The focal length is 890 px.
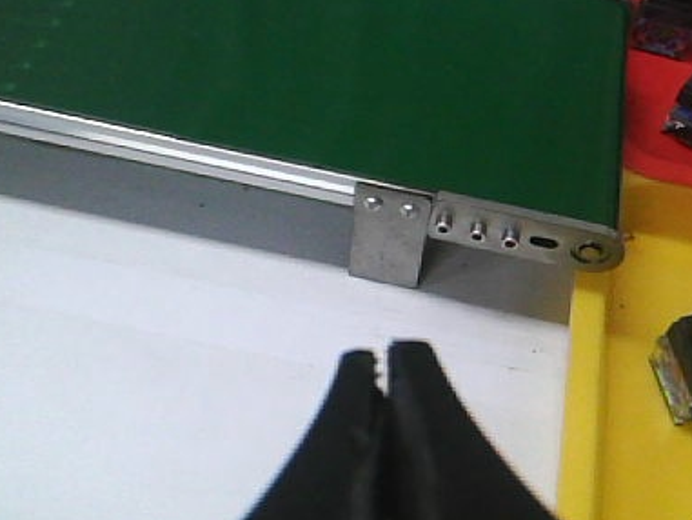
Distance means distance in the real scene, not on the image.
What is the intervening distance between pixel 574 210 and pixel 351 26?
142 millimetres

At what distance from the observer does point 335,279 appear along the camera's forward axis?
0.427m

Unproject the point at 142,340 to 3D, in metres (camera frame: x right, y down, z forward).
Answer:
(-0.089, 0.035, 0.404)

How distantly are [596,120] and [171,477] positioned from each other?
23.5 cm

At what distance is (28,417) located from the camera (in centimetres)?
38.2

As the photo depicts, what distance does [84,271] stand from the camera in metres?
0.423

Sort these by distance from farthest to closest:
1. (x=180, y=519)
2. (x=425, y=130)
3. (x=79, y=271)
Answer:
(x=79, y=271), (x=425, y=130), (x=180, y=519)

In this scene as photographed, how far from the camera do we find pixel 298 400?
391mm

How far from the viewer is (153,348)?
0.402m

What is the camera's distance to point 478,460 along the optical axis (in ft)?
0.280

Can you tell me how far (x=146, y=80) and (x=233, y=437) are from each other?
0.158 metres

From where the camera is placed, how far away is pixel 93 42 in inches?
16.02

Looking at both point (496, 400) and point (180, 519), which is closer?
point (180, 519)

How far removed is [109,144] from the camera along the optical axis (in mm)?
385

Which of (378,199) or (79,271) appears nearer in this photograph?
(378,199)

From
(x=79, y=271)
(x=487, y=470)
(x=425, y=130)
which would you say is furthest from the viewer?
(x=79, y=271)

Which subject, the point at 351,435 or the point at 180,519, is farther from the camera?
the point at 180,519

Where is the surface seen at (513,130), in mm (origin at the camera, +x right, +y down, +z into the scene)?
(74, -57, 389)

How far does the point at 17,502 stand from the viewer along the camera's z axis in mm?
363

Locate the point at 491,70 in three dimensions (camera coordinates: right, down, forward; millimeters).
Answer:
(68, -89, 410)

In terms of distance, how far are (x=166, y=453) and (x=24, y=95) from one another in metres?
0.163

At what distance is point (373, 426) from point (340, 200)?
292 mm

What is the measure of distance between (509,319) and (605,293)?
0.157 feet
